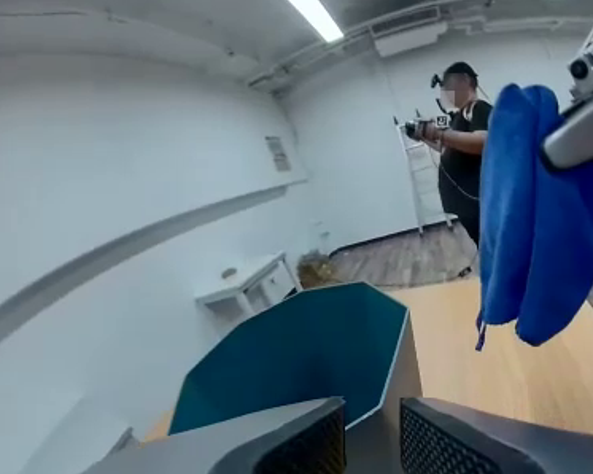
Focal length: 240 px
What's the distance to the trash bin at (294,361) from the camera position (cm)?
32.6
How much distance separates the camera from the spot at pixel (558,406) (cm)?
17.0
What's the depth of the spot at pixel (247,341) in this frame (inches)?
12.3
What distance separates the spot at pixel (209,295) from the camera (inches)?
86.6
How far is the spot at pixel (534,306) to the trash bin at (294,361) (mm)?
310
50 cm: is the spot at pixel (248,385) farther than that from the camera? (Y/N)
N.
